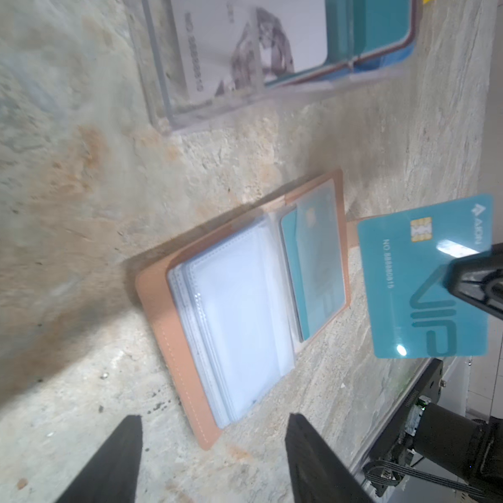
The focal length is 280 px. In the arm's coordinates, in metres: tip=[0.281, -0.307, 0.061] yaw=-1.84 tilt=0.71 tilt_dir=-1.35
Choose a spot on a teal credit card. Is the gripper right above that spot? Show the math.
Teal credit card: at (423, 323)
Spot straight below the gripper: (147, 365)
Error right in the image ≈ 0.153 m
Error up in the image ≈ 0.004 m
Image right, in the arm's axes = (cos(yaw), sin(yaw)) = (cos(-1.84), sin(-1.84)) = (-0.266, -0.964)
Image up, in the arm's axes = (-sin(yaw), cos(yaw)) = (0.964, -0.266)
Move = error right · image right + error up · image up = 0.153 · (-0.266, -0.964) + 0.004 · (0.964, -0.266) = (-0.037, -0.149) m
Goal = tip + move = (0.281, -0.307) + (-0.037, -0.149) = (0.244, -0.456) m
Length of the move = √((-0.037)² + (-0.149)²) = 0.154 m
Lined up (within 0.02 m)? 0.154 ≥ 0.02, so no
